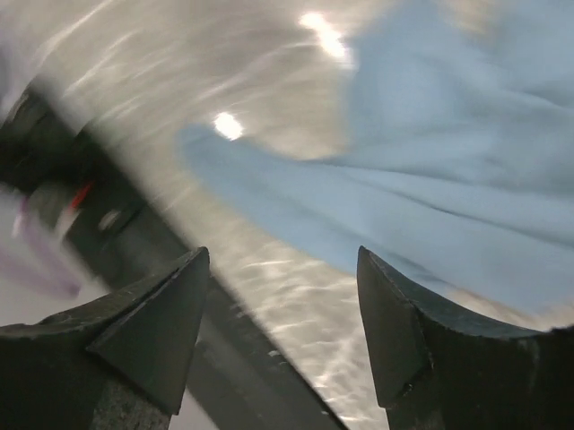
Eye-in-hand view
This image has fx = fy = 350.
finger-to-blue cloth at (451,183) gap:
184 mm
